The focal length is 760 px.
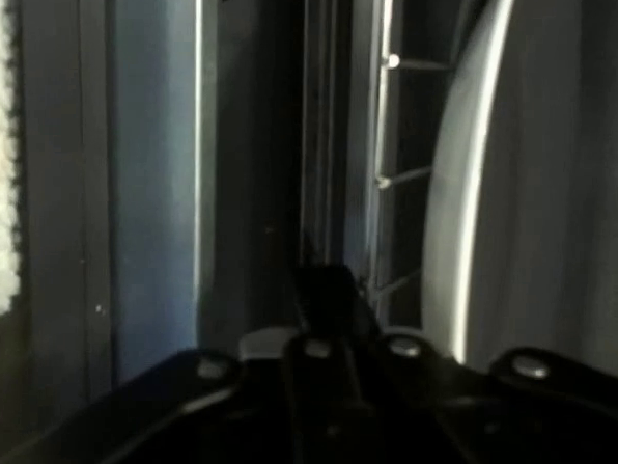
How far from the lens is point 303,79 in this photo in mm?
267

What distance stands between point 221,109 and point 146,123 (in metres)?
0.059

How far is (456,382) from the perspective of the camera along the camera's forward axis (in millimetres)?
123

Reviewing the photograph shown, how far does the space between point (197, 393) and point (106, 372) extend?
0.247ft

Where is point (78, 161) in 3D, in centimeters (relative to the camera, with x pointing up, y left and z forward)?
(1.5, 5.0, 16.0)

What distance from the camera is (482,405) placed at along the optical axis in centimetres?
10.9

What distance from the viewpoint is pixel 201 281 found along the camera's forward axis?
180 mm

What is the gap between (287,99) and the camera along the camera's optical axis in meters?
0.262

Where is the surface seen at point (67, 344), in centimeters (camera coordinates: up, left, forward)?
(-2.5, 5.3, 16.4)

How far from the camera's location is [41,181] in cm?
15.0

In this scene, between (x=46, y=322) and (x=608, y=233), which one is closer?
(x=46, y=322)

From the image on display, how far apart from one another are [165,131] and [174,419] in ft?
0.280

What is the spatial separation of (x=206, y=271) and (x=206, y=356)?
0.062m

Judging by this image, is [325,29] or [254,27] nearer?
[254,27]

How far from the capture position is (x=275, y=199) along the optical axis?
26.6 cm

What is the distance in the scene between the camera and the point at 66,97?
0.156m
